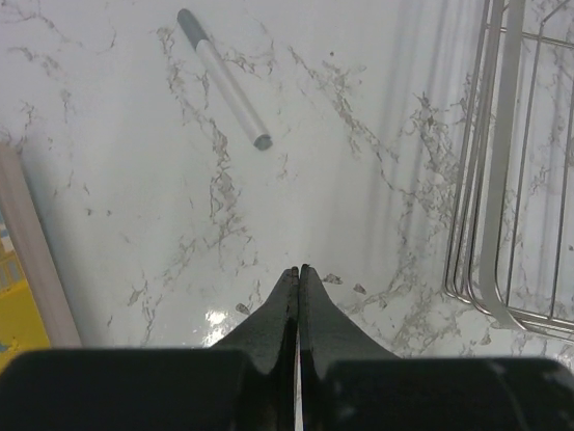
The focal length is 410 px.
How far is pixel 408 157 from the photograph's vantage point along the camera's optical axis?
0.965 feet

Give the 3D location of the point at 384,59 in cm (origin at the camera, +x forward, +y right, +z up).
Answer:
(31.1, 7.5, 11.9)

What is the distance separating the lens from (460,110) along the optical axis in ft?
0.991

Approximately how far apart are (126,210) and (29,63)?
13.6cm

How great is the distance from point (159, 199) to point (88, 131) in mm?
74

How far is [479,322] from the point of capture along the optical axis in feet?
0.884

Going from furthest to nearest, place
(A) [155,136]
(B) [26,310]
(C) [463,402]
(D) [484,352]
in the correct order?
(A) [155,136]
(D) [484,352]
(B) [26,310]
(C) [463,402]

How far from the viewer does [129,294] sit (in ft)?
0.898

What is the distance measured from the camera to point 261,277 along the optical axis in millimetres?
276

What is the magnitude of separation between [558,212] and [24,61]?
40.8 centimetres

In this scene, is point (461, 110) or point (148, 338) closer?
point (148, 338)

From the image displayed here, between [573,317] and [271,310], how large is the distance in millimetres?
268

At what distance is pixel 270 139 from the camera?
29.6cm

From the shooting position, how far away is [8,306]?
0.753ft

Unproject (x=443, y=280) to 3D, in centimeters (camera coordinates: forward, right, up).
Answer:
(27.5, 10.9, -4.5)

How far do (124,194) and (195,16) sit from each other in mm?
148

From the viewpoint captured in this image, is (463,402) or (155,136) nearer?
(463,402)

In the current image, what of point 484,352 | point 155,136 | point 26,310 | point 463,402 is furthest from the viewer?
point 155,136

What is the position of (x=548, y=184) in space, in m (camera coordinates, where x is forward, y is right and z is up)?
(0.290, 0.193, 0.023)

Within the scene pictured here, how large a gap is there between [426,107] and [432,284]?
0.131 m

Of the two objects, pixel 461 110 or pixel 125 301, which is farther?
pixel 461 110

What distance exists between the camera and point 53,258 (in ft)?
0.914

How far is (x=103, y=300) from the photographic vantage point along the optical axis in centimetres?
27.3
